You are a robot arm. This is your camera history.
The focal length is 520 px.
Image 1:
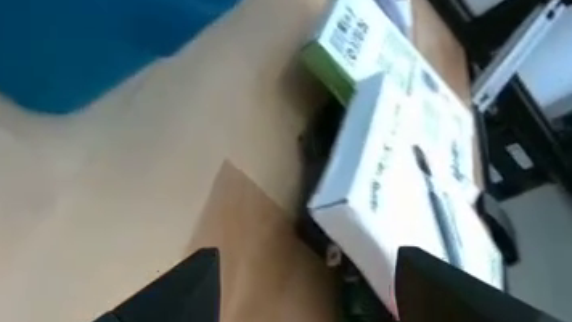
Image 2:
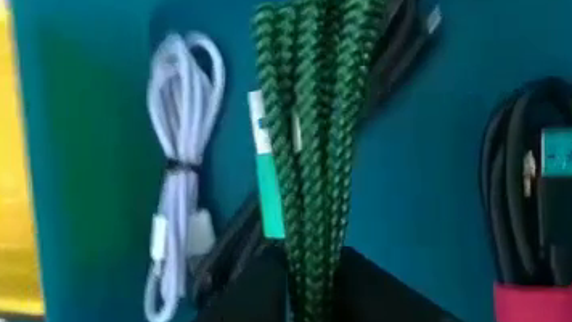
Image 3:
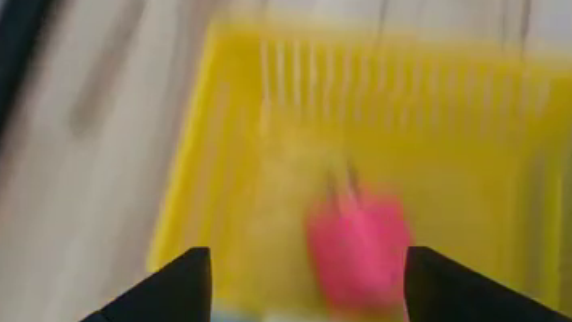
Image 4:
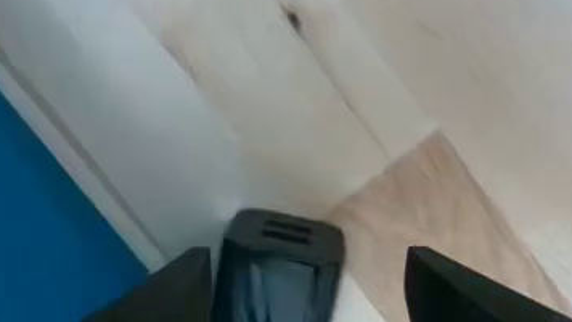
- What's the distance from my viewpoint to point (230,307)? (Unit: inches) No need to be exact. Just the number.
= 5
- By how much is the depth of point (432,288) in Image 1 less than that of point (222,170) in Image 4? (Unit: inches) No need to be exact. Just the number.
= 3
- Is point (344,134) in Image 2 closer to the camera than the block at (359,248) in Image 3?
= yes
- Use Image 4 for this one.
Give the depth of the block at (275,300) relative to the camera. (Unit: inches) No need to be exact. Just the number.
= 5
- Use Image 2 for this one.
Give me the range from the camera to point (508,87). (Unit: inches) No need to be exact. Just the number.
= 7
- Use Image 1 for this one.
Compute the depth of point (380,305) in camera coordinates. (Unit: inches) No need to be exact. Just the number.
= 8
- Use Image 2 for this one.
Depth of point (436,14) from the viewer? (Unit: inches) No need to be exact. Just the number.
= 7
